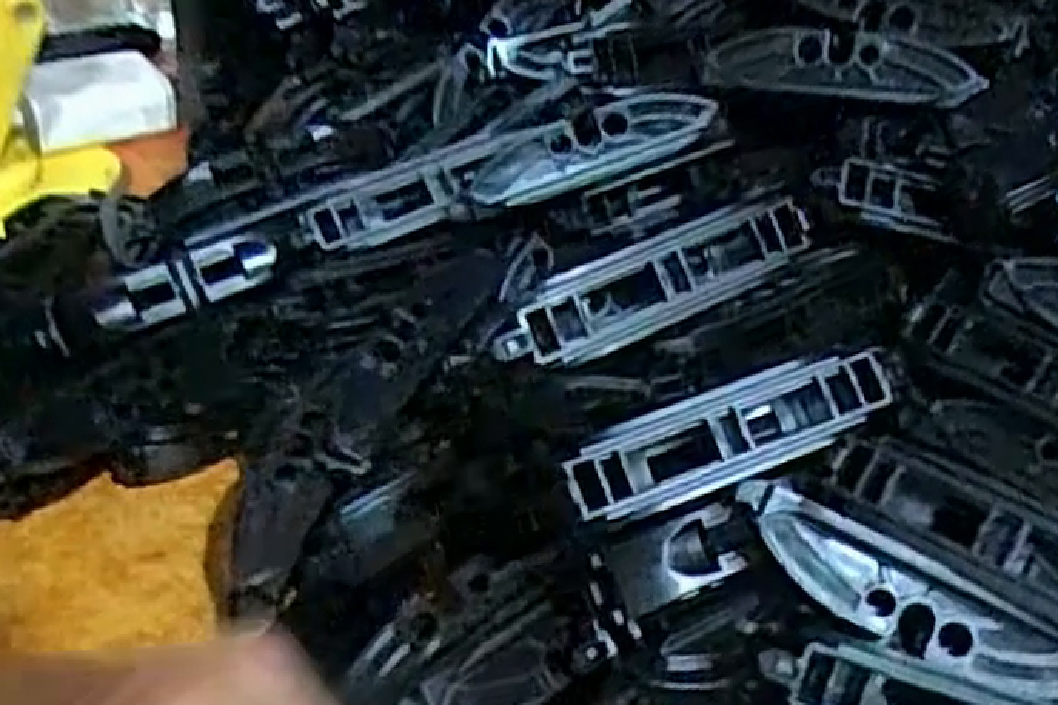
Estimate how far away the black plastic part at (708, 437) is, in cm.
25.1
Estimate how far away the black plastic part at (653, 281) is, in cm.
26.7
